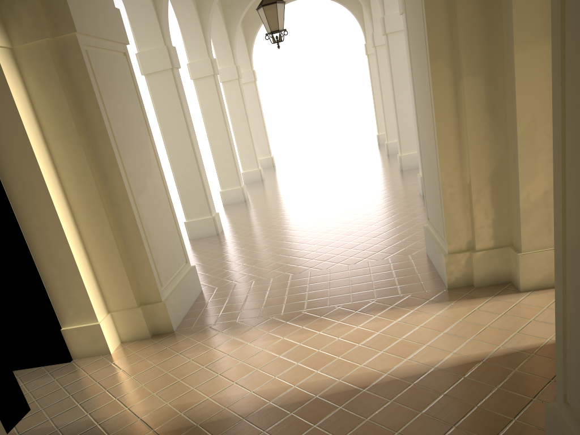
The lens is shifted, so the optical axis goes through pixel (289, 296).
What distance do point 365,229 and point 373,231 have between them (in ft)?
1.05

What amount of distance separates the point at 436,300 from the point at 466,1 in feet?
10.0

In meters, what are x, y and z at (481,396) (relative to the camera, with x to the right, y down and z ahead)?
(1.51, 0.79, 3.93)

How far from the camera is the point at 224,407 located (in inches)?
179

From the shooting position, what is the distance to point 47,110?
551cm

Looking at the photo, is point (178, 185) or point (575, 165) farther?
point (178, 185)

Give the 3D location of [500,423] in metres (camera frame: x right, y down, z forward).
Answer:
(1.53, 0.92, 3.59)

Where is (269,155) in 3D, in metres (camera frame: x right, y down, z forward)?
(-0.91, -6.23, 21.88)

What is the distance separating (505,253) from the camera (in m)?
5.67

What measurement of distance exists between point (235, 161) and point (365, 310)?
9.97 m

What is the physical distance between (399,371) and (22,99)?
4.86 m

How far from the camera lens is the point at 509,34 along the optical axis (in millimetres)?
4719

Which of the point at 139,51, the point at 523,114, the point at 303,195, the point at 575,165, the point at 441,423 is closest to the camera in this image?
the point at 575,165

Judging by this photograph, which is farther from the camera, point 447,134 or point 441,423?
point 447,134

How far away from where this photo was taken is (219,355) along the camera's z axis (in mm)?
5565

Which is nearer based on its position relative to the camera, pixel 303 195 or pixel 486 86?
pixel 486 86

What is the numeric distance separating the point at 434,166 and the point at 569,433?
3791mm

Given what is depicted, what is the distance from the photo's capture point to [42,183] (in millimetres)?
5528

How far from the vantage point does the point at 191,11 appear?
42.5 ft

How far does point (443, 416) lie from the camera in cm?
380

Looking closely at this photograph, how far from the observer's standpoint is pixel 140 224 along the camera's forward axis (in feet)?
20.1

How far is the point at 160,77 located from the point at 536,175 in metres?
8.04

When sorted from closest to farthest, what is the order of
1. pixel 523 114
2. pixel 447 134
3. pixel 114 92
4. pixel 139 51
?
pixel 523 114 → pixel 447 134 → pixel 114 92 → pixel 139 51
